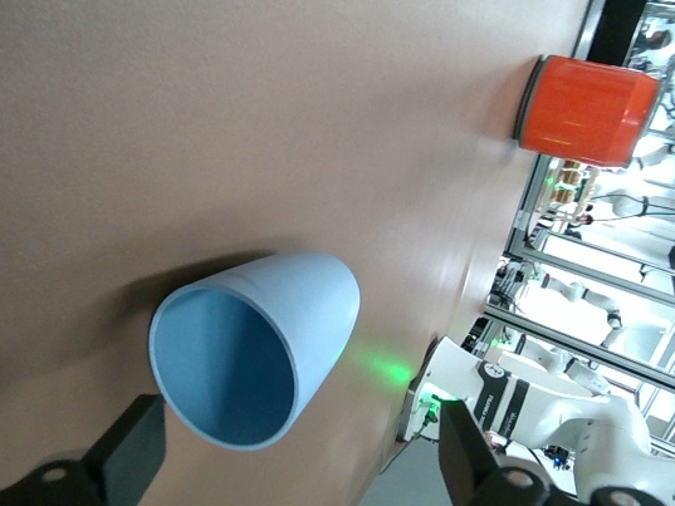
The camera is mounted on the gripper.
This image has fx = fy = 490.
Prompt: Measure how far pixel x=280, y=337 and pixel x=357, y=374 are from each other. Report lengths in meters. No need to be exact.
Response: Approximately 0.37m.

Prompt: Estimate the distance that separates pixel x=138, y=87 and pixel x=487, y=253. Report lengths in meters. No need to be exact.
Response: Approximately 1.12m.

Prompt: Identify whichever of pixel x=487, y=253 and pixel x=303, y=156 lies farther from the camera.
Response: Pixel x=487, y=253.

